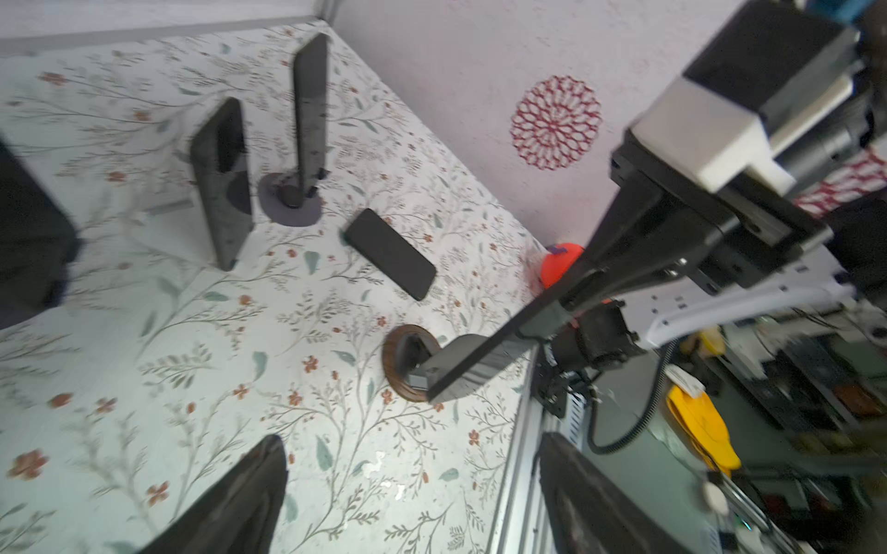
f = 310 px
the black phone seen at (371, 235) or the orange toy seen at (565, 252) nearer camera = The black phone.
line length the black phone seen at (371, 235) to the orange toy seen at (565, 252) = 38.3 cm.
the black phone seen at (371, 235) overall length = 14.4 cm.
